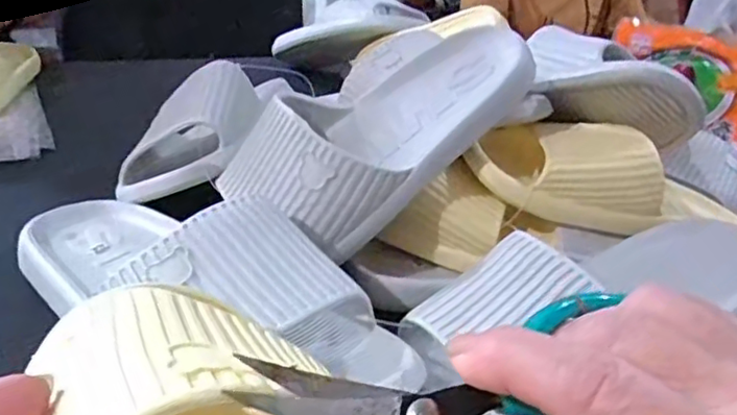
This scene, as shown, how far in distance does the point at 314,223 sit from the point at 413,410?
0.792ft

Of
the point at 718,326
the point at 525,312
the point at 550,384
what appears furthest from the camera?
the point at 525,312

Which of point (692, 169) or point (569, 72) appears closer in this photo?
point (569, 72)

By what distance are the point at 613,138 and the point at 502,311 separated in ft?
0.57

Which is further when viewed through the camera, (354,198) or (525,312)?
(354,198)

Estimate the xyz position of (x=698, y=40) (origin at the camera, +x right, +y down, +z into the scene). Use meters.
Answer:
(0.400, -0.203, 0.794)

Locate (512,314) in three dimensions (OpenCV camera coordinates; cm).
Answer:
(7.9, 5.9, 36.2)

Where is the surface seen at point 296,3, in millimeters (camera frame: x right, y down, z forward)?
(-159, -453, 1456)

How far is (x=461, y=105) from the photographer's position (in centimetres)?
43.8

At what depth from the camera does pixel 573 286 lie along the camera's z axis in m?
0.36

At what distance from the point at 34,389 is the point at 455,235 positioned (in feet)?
1.07

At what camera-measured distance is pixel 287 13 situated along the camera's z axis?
4.770ft

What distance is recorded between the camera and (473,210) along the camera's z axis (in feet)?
1.48

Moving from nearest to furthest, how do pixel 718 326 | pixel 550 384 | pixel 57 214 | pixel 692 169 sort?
pixel 550 384
pixel 718 326
pixel 57 214
pixel 692 169

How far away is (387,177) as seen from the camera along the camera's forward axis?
1.337 ft

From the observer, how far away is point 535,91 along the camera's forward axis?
1.684 ft

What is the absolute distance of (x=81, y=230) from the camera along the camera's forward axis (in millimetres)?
439

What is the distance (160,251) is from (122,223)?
134 millimetres

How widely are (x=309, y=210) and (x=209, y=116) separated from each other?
0.14 metres

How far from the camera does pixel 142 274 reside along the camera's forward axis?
326mm

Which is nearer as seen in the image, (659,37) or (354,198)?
(354,198)

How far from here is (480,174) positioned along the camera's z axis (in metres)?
0.45

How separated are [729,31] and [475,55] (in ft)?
6.30
